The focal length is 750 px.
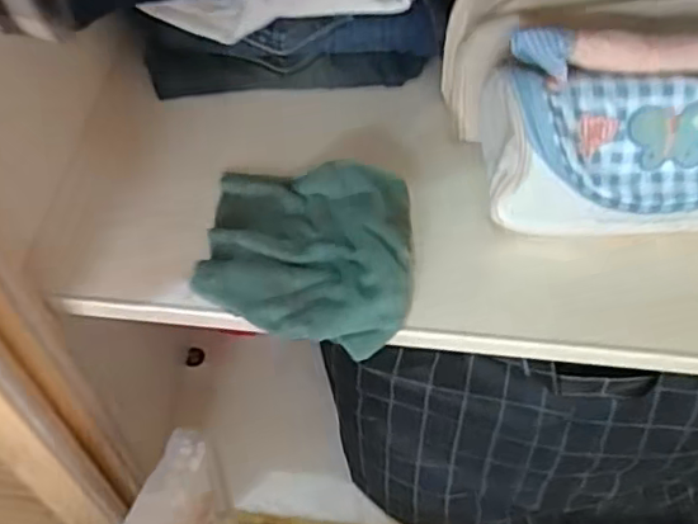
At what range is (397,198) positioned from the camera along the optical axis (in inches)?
21.26

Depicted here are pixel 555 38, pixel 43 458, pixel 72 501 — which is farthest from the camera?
pixel 72 501

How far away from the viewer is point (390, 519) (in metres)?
0.843

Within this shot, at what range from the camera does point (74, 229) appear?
2.010 feet

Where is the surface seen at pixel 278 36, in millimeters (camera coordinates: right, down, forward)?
(-56, -180, 592)

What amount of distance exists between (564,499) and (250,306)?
0.392 meters

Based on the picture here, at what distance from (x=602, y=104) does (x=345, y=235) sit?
0.183 meters

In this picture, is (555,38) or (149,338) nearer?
(555,38)

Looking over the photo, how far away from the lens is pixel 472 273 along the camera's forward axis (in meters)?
0.537

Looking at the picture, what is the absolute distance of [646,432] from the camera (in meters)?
0.633

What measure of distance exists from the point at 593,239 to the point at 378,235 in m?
0.154

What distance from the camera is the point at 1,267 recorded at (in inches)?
17.68

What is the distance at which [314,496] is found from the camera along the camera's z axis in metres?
0.858

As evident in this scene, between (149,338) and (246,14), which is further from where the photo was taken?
(149,338)

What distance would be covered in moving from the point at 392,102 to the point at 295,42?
9.6 cm

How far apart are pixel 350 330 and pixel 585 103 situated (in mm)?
205

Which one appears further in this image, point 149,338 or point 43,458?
point 149,338

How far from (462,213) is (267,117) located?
0.194 meters

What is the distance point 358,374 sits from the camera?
0.669m

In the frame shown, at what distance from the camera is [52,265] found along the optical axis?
1.929 feet

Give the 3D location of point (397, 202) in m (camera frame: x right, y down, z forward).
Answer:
(0.035, -0.043, 0.539)

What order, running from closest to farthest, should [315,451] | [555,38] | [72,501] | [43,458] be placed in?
[555,38], [43,458], [72,501], [315,451]

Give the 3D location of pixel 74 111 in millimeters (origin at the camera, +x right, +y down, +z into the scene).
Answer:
(-231, -127, 614)
